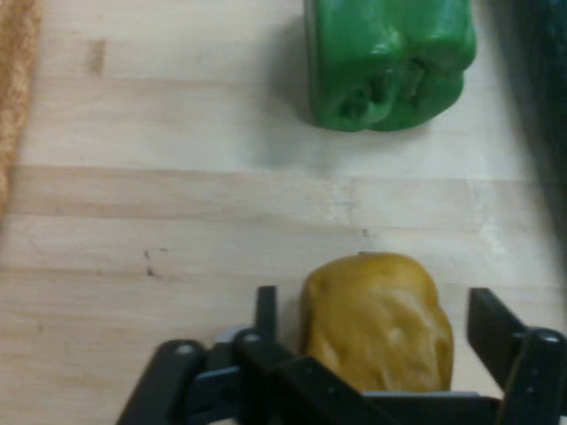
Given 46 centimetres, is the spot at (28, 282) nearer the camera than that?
Yes
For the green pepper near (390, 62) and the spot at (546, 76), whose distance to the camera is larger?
The spot at (546, 76)
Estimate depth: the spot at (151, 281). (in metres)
Roughly 0.237 metres
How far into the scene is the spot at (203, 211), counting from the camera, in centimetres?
Roughly 24.7 centimetres
